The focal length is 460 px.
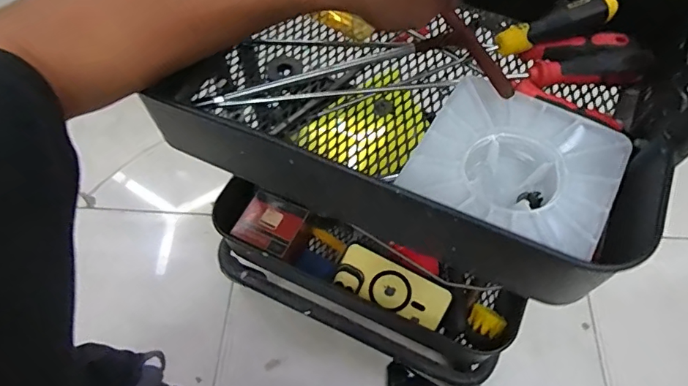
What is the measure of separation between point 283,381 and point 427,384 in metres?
0.222

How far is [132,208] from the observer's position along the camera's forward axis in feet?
2.944

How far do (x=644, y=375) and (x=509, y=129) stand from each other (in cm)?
56.5

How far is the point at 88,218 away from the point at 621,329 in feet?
3.148

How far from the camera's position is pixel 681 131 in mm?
315

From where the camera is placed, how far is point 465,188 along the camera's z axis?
0.362 meters

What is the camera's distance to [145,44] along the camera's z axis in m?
0.314

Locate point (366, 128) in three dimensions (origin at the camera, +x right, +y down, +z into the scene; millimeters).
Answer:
(21, -61, 437)

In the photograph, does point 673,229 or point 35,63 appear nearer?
point 35,63

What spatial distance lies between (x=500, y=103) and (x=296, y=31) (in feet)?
0.771

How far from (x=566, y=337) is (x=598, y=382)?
7.8 cm

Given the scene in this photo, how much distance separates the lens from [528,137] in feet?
1.269

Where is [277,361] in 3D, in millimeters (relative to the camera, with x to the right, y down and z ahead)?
(-106, 269, 738)

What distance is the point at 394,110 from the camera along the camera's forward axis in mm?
446

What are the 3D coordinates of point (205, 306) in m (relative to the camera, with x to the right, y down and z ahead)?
(-0.233, 0.192, 0.778)

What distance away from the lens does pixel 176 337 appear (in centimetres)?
75.6

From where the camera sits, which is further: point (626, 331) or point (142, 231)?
point (142, 231)

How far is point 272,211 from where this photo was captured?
61.9 centimetres

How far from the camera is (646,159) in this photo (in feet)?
1.116

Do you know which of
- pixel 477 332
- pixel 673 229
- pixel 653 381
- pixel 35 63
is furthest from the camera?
pixel 673 229

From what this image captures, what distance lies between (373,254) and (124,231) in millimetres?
518

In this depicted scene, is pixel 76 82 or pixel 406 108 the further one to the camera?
pixel 406 108

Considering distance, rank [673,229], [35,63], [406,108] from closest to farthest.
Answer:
[35,63], [406,108], [673,229]
